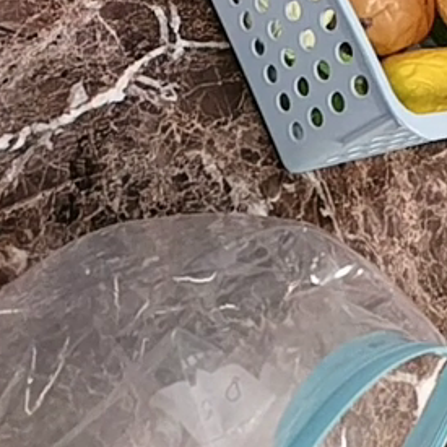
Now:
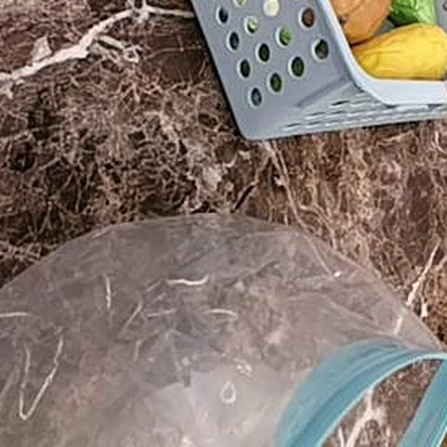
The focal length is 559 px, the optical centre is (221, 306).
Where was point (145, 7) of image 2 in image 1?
[179, 41]
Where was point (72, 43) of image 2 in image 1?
[108, 86]
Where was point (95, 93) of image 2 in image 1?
[135, 137]
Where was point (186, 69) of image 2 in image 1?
[225, 103]
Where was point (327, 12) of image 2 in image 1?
[363, 45]
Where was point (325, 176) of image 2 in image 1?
[371, 201]
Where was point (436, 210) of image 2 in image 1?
out of view
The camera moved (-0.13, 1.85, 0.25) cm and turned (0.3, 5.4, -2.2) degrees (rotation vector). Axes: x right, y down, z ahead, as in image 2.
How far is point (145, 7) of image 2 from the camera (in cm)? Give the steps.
In image 1: (179, 41)
Lens distortion: too large to triangulate
Depth by eye ≈ 24.3 cm
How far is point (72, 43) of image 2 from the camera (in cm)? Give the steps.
In image 1: (108, 86)
Lens distortion: too large to triangulate
Depth by eye ≈ 22.1 cm
